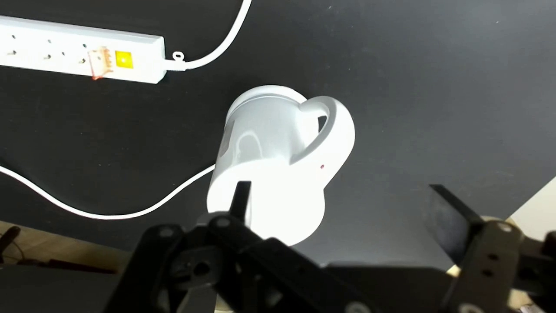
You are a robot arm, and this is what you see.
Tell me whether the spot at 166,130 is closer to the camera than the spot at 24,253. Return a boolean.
true
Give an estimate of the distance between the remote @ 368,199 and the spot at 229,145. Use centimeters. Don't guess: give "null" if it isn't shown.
null
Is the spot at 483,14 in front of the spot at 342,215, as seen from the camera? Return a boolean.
true
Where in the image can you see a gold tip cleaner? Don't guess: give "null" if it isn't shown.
null
